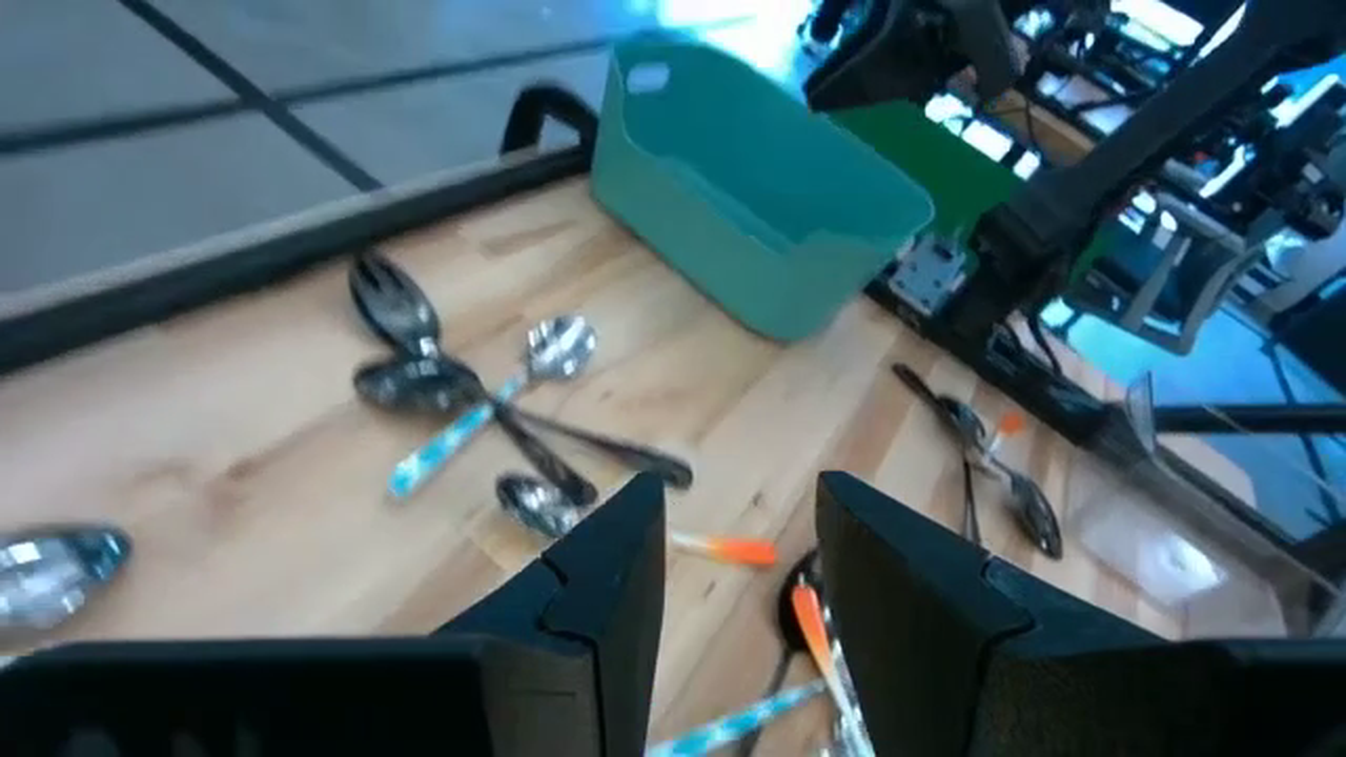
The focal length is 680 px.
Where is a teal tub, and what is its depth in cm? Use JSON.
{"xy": [764, 200], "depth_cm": 67.0}
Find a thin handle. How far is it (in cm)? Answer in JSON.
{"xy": [423, 463], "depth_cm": 34.8}
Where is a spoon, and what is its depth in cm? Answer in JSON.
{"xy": [64, 560], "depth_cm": 26.3}
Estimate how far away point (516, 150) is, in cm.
64.9
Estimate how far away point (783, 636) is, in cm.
37.6
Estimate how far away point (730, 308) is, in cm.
55.4
